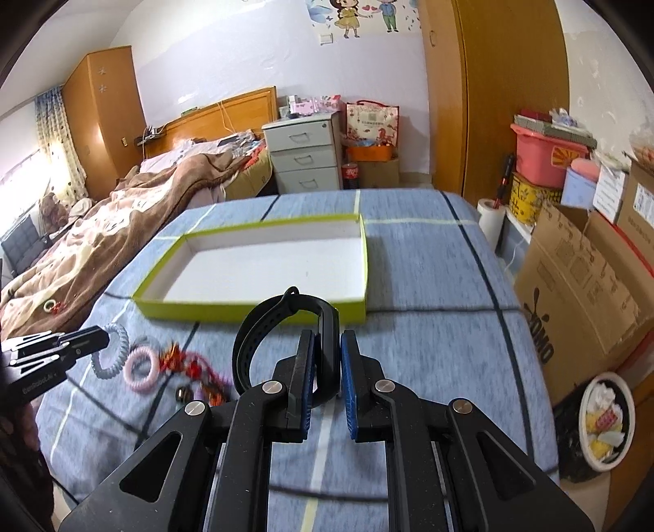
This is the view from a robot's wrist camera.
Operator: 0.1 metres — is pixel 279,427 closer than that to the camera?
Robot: yes
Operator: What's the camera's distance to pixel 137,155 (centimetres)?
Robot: about 168.0 centimetres
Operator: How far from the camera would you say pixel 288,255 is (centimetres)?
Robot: about 31.5 centimetres
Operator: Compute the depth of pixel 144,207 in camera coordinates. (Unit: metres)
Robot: about 0.877 metres
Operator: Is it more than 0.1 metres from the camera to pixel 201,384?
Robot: yes
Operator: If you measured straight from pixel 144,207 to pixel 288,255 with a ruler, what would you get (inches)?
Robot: about 38.6 inches
